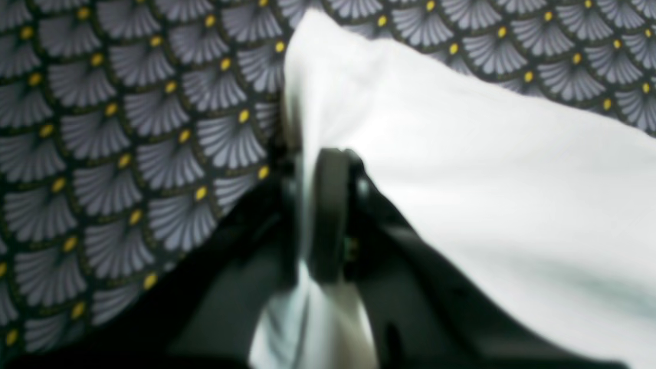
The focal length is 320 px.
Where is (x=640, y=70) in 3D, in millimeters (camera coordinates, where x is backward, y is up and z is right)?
(-170, 59, 161)

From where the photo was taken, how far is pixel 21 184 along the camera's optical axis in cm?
13.5

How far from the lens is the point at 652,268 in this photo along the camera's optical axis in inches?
5.27

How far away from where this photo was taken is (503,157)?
0.142 meters

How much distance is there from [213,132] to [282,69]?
4.6 centimetres

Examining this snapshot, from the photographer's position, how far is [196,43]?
0.525 ft

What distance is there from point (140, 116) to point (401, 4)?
0.145m

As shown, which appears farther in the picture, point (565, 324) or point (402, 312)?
point (565, 324)

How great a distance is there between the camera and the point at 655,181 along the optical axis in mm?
143

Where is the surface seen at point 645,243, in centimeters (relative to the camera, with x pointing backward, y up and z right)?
(-13.6, -2.5, 13.2)

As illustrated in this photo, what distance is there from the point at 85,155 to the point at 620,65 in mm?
267

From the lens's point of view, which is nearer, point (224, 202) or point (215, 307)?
point (215, 307)

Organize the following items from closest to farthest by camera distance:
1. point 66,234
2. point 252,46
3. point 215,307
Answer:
point 215,307
point 66,234
point 252,46

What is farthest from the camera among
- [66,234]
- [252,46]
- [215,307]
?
[252,46]

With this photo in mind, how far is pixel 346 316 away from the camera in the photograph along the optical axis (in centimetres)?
11.2

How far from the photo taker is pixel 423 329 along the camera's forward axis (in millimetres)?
63

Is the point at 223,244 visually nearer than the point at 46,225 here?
Yes

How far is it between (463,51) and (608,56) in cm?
7.7

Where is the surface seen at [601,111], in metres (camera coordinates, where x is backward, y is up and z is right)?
(-0.161, 0.036, 0.133)

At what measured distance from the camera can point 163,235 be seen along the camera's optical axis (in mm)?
133

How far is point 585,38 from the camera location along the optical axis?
0.174 m

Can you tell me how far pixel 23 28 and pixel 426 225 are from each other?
221mm

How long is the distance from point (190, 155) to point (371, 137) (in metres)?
0.082
